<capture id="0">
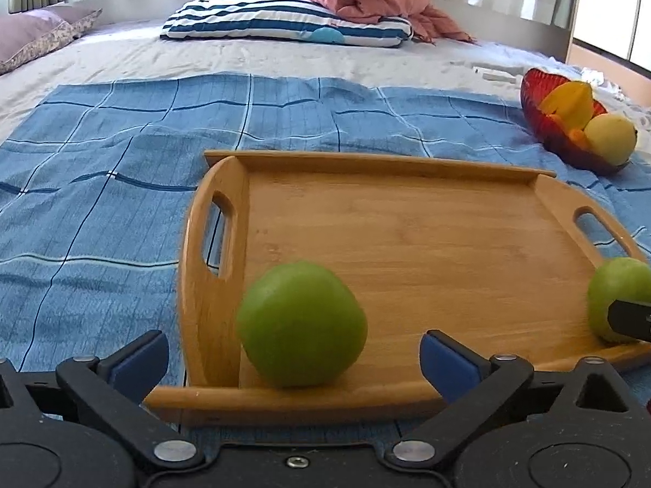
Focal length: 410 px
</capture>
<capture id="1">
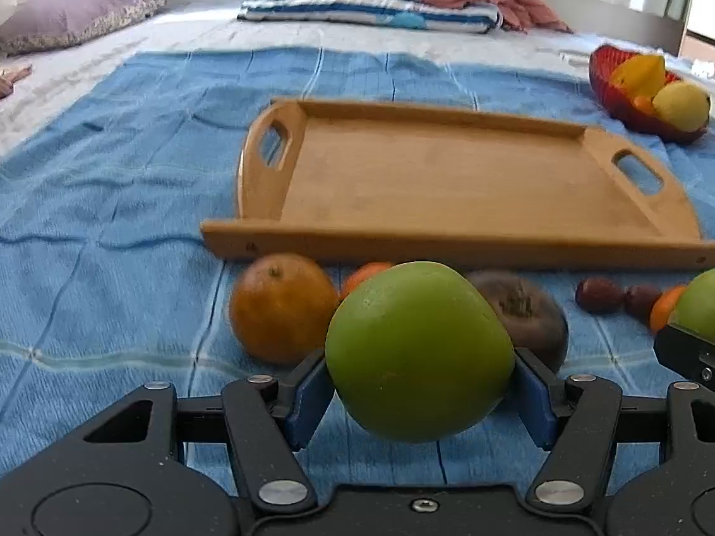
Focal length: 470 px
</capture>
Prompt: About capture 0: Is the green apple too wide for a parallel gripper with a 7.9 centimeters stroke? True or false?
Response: False

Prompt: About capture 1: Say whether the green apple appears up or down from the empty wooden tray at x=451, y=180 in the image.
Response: Down

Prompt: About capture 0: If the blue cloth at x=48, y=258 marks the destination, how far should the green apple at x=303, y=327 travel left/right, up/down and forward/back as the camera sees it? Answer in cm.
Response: Left 18.7 centimeters / up 2.1 centimeters / forward 9.3 centimeters

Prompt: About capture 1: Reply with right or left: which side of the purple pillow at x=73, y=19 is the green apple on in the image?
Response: Right

